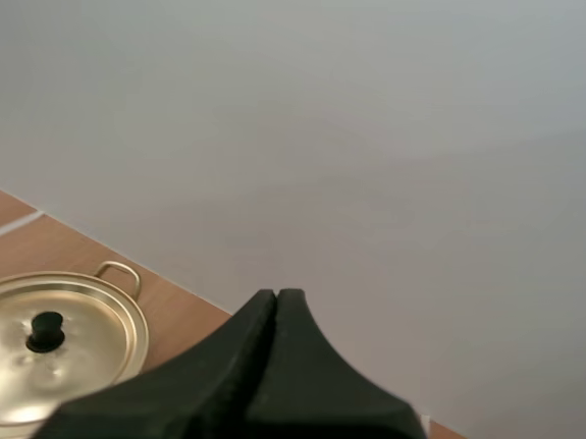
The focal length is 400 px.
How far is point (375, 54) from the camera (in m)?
0.374
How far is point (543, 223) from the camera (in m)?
0.395
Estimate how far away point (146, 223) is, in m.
0.532
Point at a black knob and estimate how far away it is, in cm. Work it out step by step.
Location: (46, 330)
Endpoints: (45, 312), (45, 352)
Span in the image = 352 - 312 = 40 px
Physical span ≈ 3.4 cm
Depth = focal length · physical span / span in the image = 400 · 3.4 / 40 = 34.0 cm
